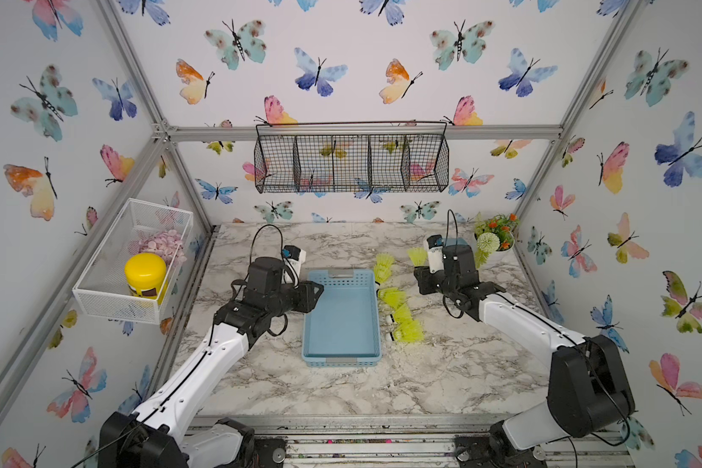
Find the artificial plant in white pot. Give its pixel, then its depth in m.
(494, 234), 0.998 m
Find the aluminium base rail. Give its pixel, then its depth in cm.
(404, 446), 77.5 cm
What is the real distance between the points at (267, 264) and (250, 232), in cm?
66.3
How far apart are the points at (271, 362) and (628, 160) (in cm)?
103.7
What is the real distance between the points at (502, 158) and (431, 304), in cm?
53.1
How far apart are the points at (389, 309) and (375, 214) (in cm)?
39.7
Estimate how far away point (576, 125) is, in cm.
91.8
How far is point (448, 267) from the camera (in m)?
0.709
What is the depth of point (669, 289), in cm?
65.6
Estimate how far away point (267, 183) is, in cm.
100.1
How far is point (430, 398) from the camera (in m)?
0.844
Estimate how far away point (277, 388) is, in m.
0.857
